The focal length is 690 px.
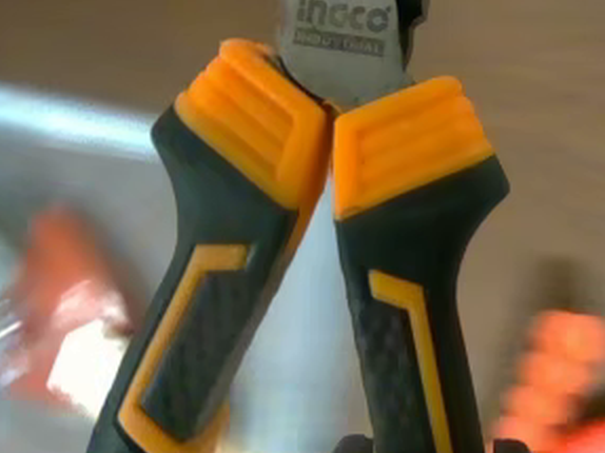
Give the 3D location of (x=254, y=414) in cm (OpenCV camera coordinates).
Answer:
(-2.1, 8.7, 32.6)

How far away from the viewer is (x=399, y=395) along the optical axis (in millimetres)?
85

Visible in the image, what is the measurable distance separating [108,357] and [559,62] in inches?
9.69

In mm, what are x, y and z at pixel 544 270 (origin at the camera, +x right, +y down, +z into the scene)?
(99, 18, 267)

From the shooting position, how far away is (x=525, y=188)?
26.8cm

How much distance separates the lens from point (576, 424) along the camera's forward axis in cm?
26.4

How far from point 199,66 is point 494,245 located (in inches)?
6.15

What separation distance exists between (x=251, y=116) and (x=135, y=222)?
0.856 ft

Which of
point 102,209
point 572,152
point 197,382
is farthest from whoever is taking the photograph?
point 102,209

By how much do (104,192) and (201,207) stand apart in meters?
0.268

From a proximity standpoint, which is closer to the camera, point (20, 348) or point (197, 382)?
point (197, 382)

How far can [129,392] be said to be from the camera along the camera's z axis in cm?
9.4

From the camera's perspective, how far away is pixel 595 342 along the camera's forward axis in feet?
0.852

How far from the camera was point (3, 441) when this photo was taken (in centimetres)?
38.6

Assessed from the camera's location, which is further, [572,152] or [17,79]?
[17,79]

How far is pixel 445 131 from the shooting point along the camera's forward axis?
86mm

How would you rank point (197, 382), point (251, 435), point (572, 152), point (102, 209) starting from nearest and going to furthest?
point (197, 382) < point (572, 152) < point (251, 435) < point (102, 209)

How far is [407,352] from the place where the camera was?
0.280 ft

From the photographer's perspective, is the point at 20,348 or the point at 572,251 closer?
the point at 572,251

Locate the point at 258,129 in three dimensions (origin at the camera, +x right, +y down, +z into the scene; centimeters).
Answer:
(-0.5, -1.3, 9.2)

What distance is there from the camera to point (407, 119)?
0.087m

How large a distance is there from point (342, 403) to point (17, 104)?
0.217 meters

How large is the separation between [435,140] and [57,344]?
1.001 ft
